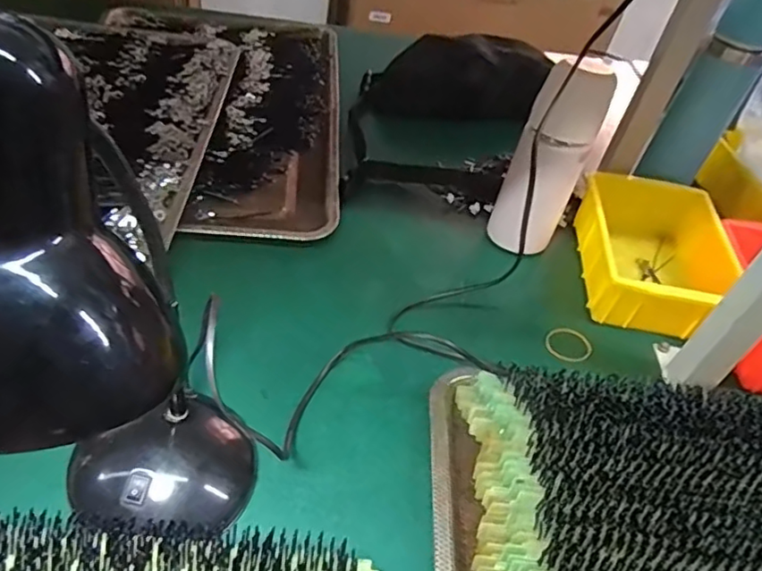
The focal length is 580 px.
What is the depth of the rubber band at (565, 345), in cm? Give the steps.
Endpoints: (544, 345), (592, 345)
Real size ≈ 4.8 cm
Apparent size = 592 − 544 = 48 px
Depth = focal length × real size ÷ apparent size = 580 × 4.8 ÷ 48 = 58.0 cm
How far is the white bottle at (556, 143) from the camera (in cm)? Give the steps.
Endpoints: (590, 58), (510, 252)
Real size ≈ 21.8 cm
Apparent size = √((590 − 510)² + (252 − 58)²) = 210 px
Depth = focal length × real size ÷ apparent size = 580 × 21.8 ÷ 210 = 60.2 cm
